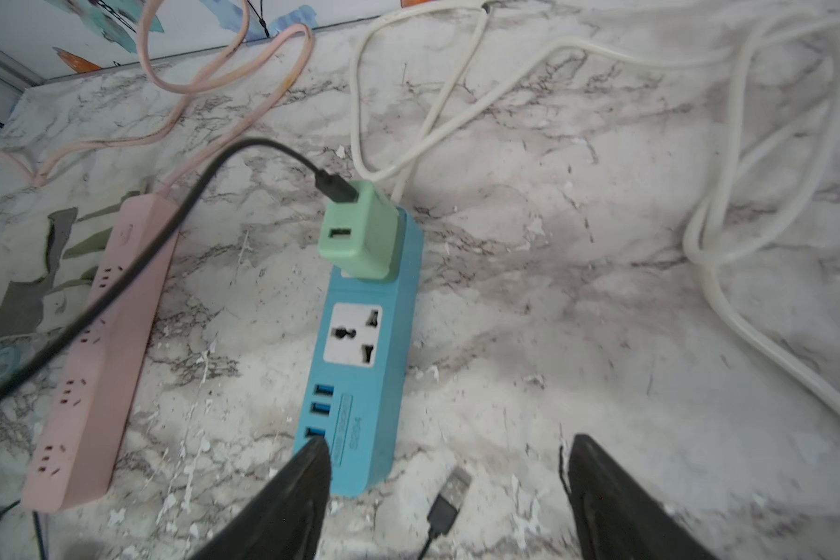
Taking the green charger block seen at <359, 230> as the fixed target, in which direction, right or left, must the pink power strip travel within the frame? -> right
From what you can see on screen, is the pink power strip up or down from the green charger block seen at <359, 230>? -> down
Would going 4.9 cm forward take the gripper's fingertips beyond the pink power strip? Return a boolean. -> false
